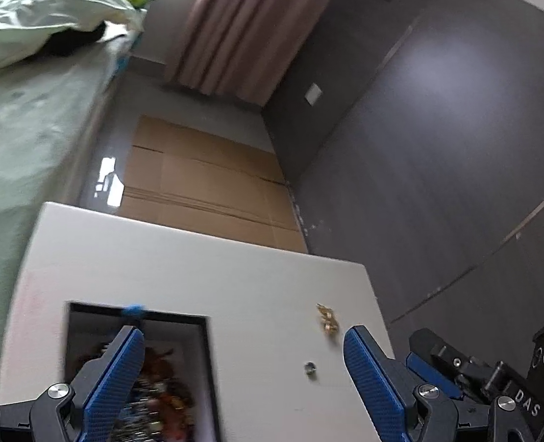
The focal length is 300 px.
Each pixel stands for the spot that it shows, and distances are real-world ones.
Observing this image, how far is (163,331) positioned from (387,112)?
0.943 metres

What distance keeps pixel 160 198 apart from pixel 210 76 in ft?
2.667

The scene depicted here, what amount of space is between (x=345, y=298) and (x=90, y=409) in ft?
1.186

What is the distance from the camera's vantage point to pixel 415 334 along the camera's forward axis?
167 millimetres

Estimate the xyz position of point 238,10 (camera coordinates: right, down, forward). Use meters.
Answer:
(-0.126, -0.999, 1.164)

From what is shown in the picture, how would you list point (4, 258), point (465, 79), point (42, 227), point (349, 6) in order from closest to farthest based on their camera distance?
point (4, 258), point (42, 227), point (465, 79), point (349, 6)

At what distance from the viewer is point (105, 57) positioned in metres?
0.537

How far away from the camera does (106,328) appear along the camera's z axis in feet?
0.599

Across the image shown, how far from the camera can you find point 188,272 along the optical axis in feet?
0.952

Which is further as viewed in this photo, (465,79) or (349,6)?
(349,6)

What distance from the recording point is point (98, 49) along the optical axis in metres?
0.520

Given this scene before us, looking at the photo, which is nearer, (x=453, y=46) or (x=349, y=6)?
(x=453, y=46)

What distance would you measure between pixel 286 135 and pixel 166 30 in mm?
841

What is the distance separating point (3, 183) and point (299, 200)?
1087mm

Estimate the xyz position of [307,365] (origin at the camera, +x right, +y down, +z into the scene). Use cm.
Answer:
(4.0, 14.9, 28.7)

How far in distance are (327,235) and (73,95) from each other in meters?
0.880

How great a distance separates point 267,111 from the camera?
1.656 m

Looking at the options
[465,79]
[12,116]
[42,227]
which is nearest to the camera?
[42,227]

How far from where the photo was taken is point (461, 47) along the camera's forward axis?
25.69 inches

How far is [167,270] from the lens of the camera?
27.7 cm

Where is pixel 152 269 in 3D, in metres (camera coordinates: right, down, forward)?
(-0.113, 0.045, 0.270)

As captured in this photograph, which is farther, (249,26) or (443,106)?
(249,26)

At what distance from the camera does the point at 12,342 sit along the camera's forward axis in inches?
6.00
